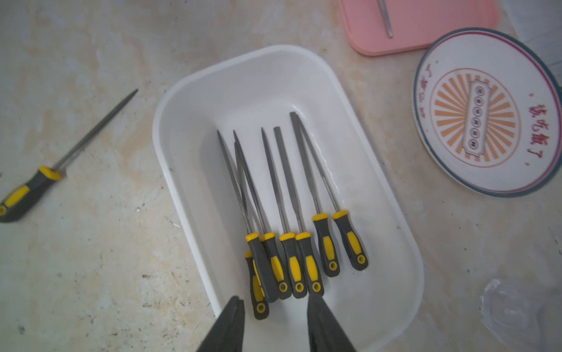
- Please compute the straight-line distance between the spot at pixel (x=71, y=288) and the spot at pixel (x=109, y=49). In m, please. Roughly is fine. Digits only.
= 0.24
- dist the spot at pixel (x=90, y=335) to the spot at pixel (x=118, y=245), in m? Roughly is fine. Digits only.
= 0.08
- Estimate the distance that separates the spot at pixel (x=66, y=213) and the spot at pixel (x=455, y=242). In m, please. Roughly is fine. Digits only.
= 0.42
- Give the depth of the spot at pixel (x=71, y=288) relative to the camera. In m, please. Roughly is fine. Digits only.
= 0.19
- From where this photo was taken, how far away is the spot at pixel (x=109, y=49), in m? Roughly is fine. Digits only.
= 0.23
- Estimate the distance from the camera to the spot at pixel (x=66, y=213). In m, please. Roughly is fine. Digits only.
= 0.20
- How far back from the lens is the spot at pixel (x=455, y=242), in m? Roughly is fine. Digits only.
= 0.22
